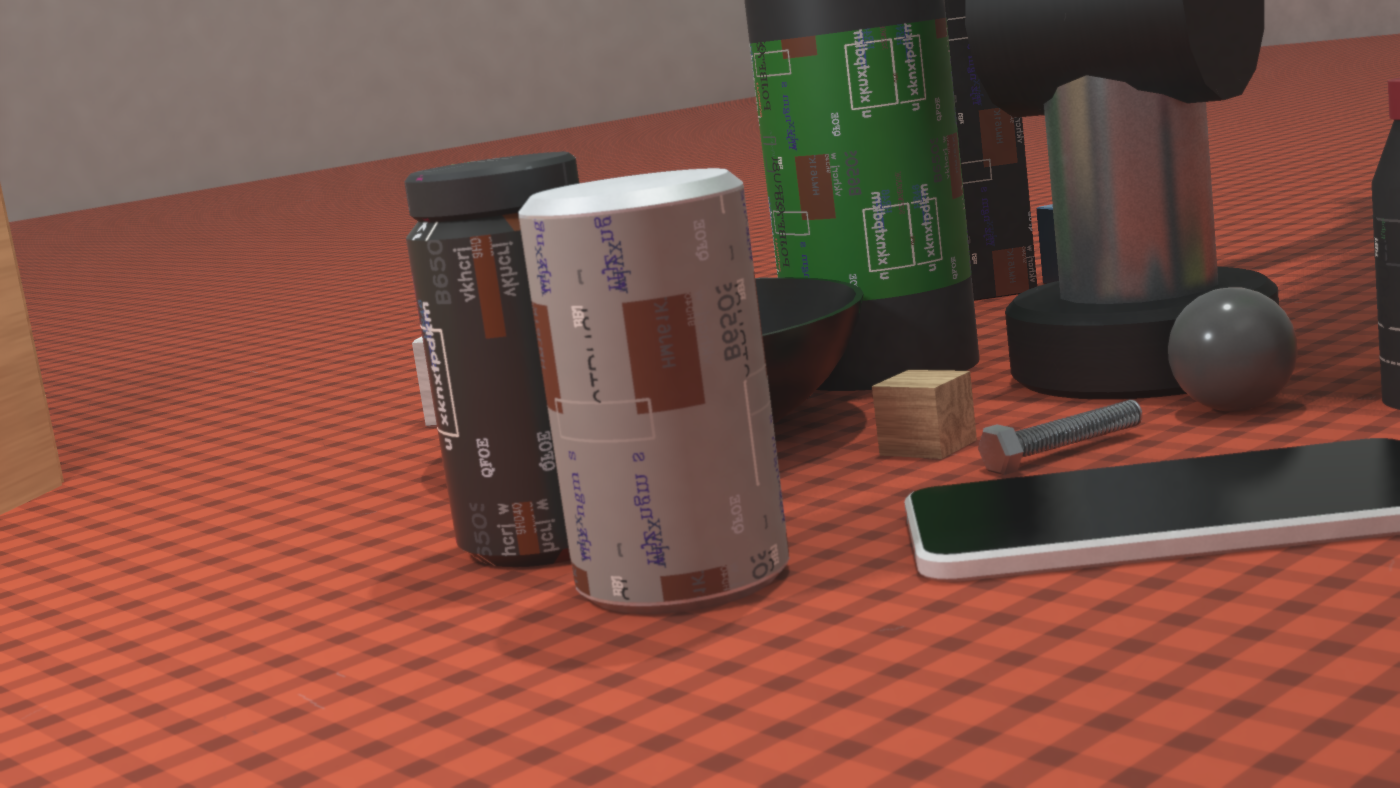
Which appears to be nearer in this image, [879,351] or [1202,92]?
[1202,92]

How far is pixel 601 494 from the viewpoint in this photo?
489 mm

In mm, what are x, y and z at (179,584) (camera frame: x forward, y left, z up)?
(592, 180, -66)

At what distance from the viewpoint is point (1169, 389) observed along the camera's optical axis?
669 millimetres

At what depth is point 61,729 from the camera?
466mm

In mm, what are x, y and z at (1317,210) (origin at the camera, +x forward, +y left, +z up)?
(1109, -400, 119)

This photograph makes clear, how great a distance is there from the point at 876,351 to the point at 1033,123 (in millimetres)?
1487

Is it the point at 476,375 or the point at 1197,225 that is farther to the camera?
the point at 1197,225

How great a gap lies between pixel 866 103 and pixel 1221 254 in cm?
35.1

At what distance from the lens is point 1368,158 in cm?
134.7

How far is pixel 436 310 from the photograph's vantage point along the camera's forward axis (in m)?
0.54

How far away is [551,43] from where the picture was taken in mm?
3771

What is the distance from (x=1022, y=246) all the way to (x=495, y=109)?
2862mm

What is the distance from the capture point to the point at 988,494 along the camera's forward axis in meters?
0.54

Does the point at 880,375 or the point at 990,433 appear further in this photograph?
the point at 880,375

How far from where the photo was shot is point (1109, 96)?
0.67 meters

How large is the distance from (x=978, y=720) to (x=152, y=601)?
1.011ft
